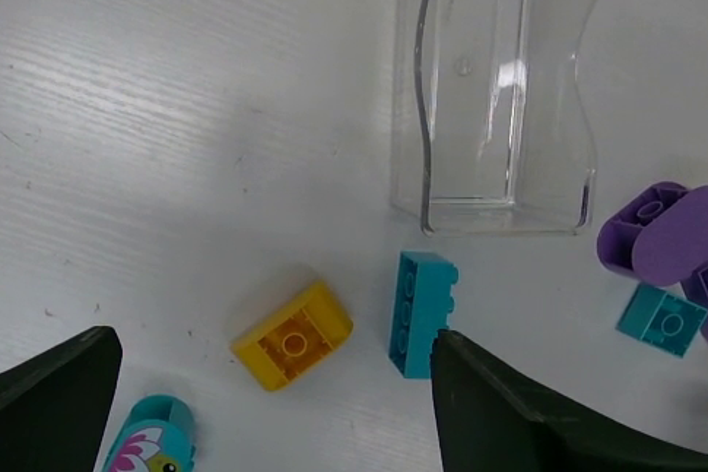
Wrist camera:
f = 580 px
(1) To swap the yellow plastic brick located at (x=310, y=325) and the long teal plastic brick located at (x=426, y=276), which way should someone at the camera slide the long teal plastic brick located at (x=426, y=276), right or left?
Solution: left
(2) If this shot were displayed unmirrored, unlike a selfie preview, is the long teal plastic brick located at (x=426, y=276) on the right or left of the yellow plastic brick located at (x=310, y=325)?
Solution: right
